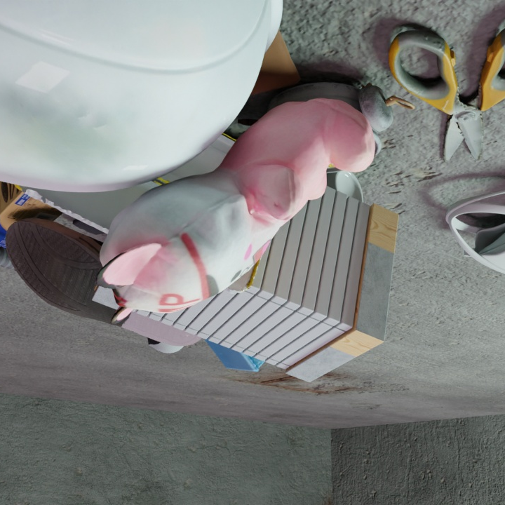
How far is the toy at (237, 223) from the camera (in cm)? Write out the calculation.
Opposite edges: (110, 288), (367, 118)
Real size across the view ~ 21.5 cm
Size in pixels = sqrt((367 - 110)**2 + (288 - 118)**2) = 308 px
Focal length ~ 640 px
Depth = focal length * real size / size in pixels = 640 * 21.5 / 308 = 44.7 cm
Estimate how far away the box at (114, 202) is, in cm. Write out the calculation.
Opposite edges: (26, 190), (255, 275)
Real size across the view ~ 20.0 cm
Size in pixels = sqrt((255 - 26)**2 + (275 - 190)**2) = 244 px
Depth = focal length * real size / size in pixels = 640 * 20.0 / 244 = 52.5 cm
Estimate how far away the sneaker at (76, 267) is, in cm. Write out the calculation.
Opposite edges: (8, 254), (199, 340)
Real size across the view ~ 23.7 cm
Size in pixels = sqrt((199 - 8)**2 + (340 - 254)**2) = 209 px
Depth = focal length * real size / size in pixels = 640 * 23.7 / 209 = 72.6 cm
